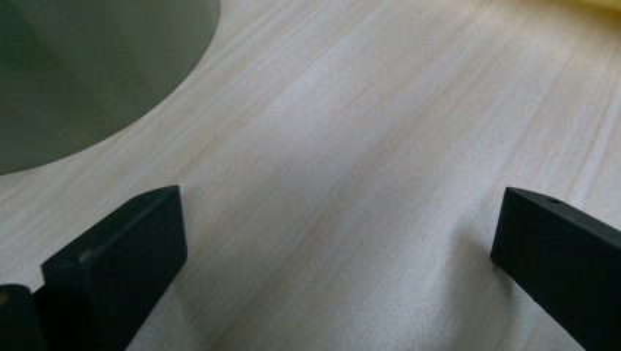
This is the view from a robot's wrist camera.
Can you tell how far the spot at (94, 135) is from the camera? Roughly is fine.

~11 cm

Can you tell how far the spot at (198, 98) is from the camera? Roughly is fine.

~13 cm

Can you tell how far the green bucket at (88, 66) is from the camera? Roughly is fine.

~9 cm

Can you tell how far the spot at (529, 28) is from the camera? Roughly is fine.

~14 cm

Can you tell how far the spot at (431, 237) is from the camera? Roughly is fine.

~10 cm

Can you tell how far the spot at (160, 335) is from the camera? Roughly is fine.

~9 cm

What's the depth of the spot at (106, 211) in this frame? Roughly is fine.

~10 cm

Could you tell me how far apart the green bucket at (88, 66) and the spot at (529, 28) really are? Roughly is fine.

~18 cm

